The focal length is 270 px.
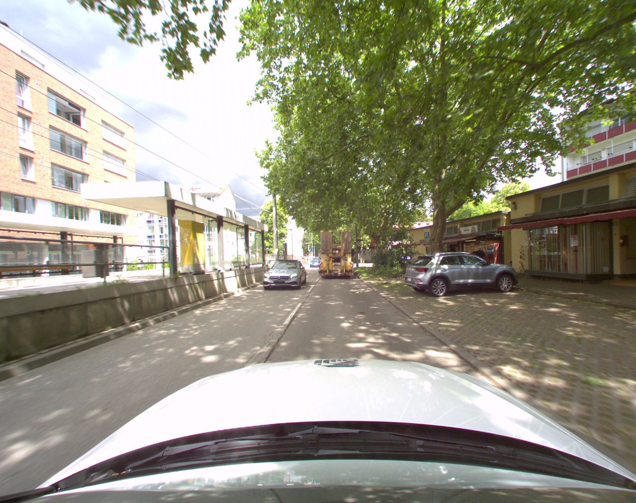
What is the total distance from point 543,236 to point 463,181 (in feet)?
29.3

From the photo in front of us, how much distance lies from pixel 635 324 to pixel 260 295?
1100cm

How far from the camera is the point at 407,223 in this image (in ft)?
98.0

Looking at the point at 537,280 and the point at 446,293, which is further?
the point at 537,280

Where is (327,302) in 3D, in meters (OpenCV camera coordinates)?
(0.33, 1.77, 9.52)

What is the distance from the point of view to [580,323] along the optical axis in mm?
5204

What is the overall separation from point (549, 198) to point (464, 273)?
22.6ft

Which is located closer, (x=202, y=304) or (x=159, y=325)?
(x=159, y=325)

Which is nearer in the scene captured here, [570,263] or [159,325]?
[159,325]

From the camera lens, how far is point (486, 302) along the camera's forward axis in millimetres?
7939

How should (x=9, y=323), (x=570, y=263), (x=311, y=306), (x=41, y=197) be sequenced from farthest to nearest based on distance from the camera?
(x=41, y=197)
(x=570, y=263)
(x=311, y=306)
(x=9, y=323)

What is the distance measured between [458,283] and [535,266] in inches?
224

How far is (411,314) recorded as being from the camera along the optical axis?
23.1 feet

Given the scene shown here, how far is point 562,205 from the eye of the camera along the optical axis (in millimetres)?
11511

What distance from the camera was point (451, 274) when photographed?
9574mm

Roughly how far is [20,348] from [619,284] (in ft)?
51.6

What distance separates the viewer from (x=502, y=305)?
7.33 metres

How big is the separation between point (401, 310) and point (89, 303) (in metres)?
7.20

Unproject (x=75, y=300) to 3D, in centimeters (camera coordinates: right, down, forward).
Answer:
(-436, 87, 513)

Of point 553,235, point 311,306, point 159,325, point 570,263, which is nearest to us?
point 159,325

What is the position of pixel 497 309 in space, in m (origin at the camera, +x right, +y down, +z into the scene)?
(4.82, 1.54, 6.99)

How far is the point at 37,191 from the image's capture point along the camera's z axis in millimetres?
20558

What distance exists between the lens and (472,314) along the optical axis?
656cm
